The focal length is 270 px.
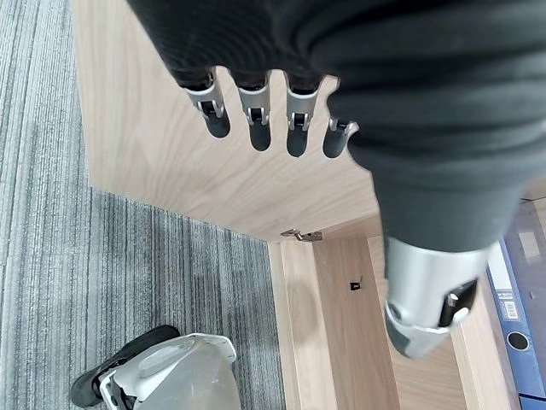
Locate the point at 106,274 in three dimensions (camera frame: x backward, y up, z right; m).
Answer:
(-0.544, -0.114, -0.351)

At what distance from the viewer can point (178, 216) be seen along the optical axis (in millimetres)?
647

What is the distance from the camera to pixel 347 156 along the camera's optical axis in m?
0.338

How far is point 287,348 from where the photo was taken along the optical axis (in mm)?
677

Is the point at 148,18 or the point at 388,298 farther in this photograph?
the point at 388,298

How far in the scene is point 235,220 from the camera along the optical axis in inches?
24.59

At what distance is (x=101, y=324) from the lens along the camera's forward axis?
0.519 m

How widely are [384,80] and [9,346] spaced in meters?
0.659

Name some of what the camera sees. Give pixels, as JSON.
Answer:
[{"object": "door panel", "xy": [171, 163]}]

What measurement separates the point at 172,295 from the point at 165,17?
0.610 meters

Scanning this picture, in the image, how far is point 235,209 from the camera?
558 millimetres

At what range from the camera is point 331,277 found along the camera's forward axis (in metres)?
0.776

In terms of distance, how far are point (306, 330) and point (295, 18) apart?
0.724m

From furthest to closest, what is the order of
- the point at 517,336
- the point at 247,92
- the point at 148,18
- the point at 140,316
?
the point at 140,316, the point at 517,336, the point at 247,92, the point at 148,18

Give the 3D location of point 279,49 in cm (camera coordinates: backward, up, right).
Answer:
(-7.1, 4.4, 0.0)

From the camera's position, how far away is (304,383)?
2.168 feet

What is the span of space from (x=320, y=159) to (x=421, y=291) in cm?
28.7

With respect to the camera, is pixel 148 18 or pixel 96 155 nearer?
pixel 148 18
